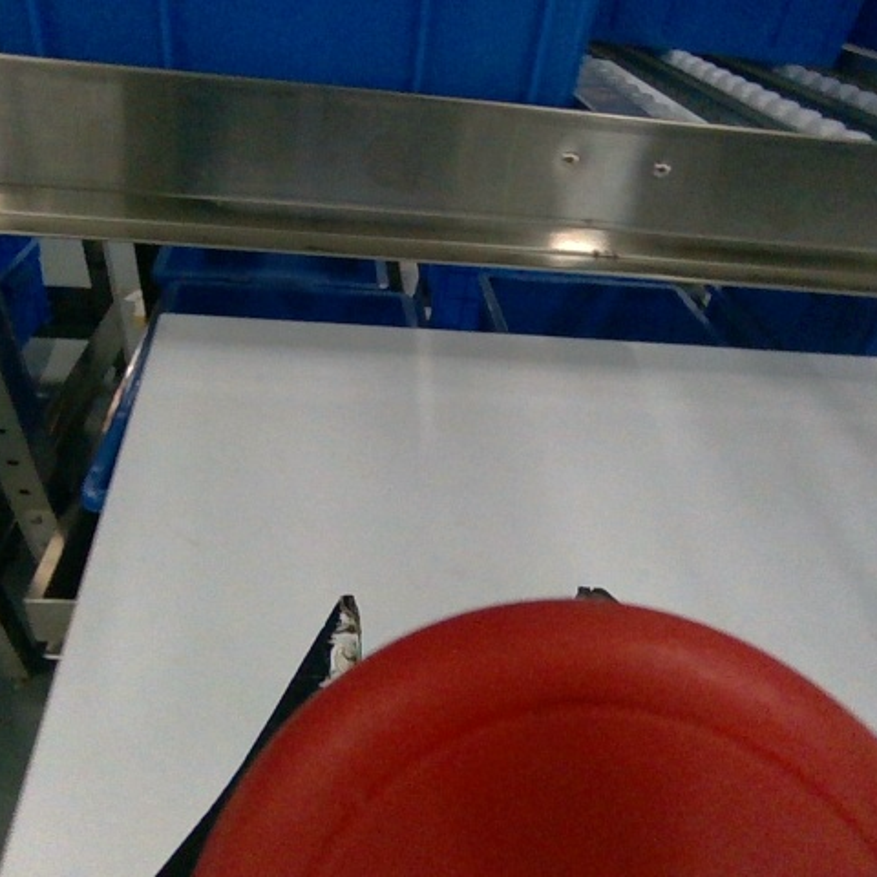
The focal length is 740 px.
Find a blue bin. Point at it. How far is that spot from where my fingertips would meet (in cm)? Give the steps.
Where the fingertips would meet: pixel (472, 621), depth ≈ 10.0 cm
Blue bin: pixel (494, 50), depth ≈ 40.3 cm
Forward = object depth - fingertip depth = 40.3 - 10.0 = 30.3 cm
Right of the fingertips ≈ 3.8 cm
Down from the fingertips ≈ -24.4 cm
Straight-line distance = √(forward² + right² + down²) = √(30.3² + 3.8² + (-24.4)²) = 39.1 cm
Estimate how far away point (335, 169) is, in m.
0.417
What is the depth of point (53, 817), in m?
0.299
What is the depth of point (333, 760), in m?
0.070
